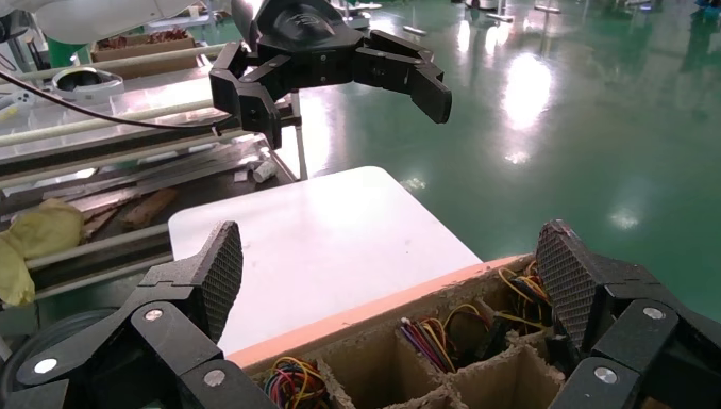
distance camera the white table @ <307, 235>
A rough figure will do.
1.0 m

Determine whether the spot at pixel <696, 210> is positioned at a distance of less than 4 m from the camera.
Yes

If you measured straight from the spot at pixel <696, 210> to the white table @ <307, 235> with a ruler, what would you get? A rough figure will do.
2.2 m

How much is the distance from the spot at pixel <648, 136> to the spot at pixel <683, 290>? A rough figure will do.
1.5 m

The spot at pixel <296, 295> from the spot at pixel <710, 193>, distance? A rough figure will do.
2.6 m

